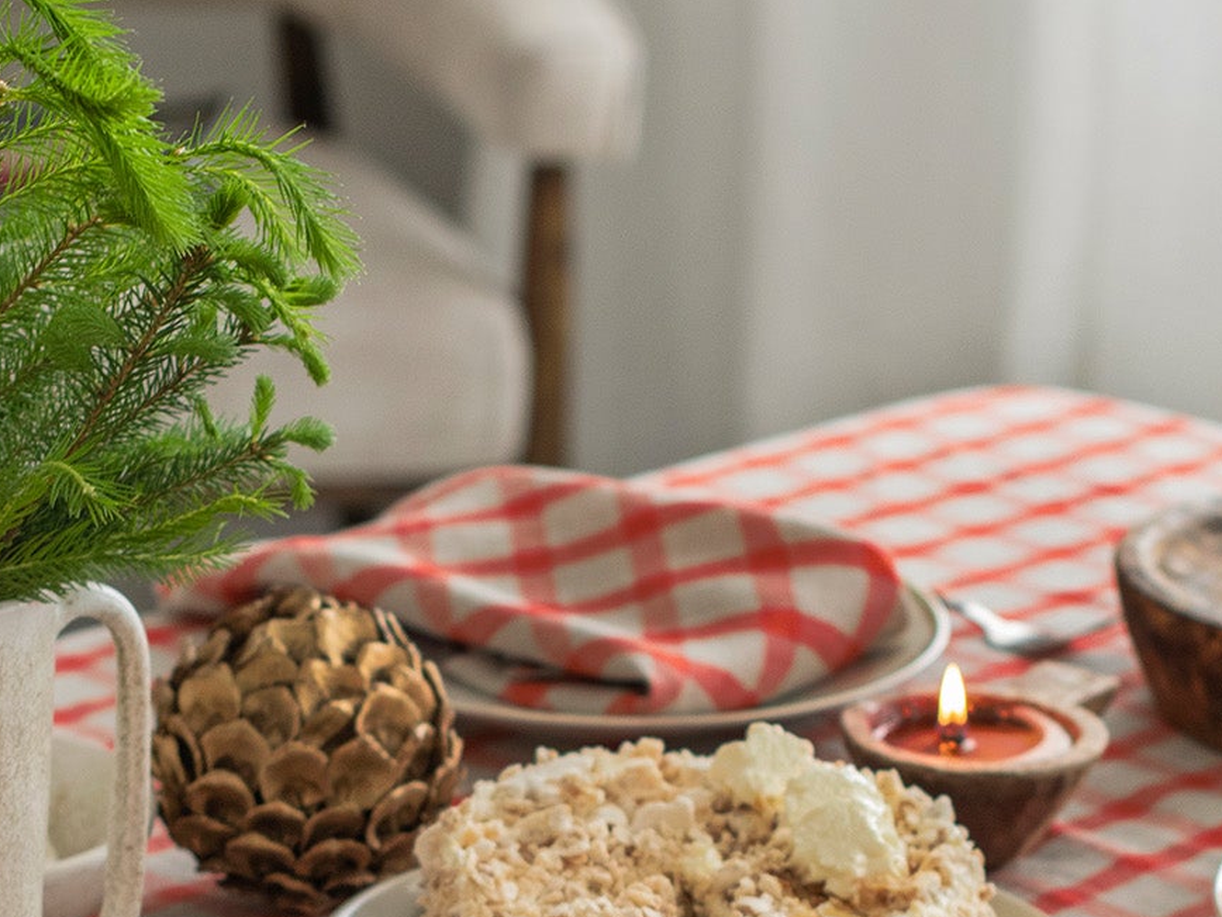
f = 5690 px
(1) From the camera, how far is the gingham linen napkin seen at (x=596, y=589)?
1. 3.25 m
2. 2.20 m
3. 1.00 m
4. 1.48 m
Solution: 2. 2.20 m
